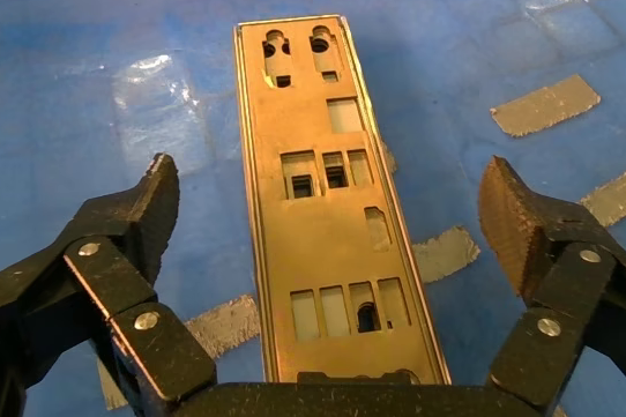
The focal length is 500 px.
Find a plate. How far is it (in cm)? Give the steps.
Pixel: (328, 210)
Edges: (249, 212), (396, 197)
Size in pixels = √((396 - 249)² + (212 - 197)²) = 148 px
True size ≈ 4.7 cm
Depth = focal length · true size / size in pixels = 500 · 4.7 / 148 = 15.9 cm
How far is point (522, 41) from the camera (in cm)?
22.3
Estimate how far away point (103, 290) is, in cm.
9.5
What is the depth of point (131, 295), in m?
0.093
